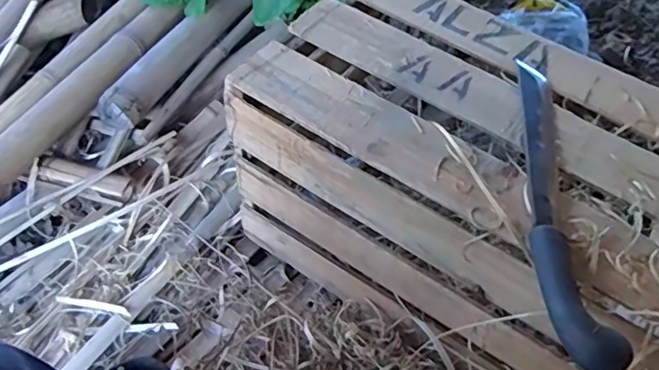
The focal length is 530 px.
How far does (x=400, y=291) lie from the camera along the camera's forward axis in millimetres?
730

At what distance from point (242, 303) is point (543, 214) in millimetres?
504

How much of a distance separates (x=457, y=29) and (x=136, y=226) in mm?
617

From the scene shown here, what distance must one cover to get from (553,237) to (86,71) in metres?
0.88

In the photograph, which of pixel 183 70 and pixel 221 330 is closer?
pixel 221 330

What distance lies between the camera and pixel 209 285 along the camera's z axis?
2.893 feet

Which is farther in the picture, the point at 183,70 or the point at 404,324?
the point at 183,70

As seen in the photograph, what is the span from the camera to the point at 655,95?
0.67 m

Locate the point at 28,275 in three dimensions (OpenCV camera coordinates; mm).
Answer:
(-486, 146, 865)

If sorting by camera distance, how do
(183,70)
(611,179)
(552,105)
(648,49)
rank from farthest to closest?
(648,49), (183,70), (552,105), (611,179)

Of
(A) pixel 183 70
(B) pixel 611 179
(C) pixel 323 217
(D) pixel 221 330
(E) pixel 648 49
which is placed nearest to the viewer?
(B) pixel 611 179

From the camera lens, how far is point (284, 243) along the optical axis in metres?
0.86

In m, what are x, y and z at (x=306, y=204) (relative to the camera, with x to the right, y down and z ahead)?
(-0.031, 0.027, 0.726)

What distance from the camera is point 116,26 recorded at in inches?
43.58

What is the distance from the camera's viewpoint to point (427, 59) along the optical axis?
698 millimetres

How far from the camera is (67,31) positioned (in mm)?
1130

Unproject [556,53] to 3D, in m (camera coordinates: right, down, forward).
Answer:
(0.307, -0.178, 0.720)

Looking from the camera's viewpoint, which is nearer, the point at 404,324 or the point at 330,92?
the point at 330,92

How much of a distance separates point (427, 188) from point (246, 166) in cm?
30.0

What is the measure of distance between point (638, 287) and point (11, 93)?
41.78 inches

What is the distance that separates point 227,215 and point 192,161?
147mm

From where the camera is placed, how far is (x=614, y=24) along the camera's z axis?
4.496 feet

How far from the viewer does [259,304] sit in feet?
2.81
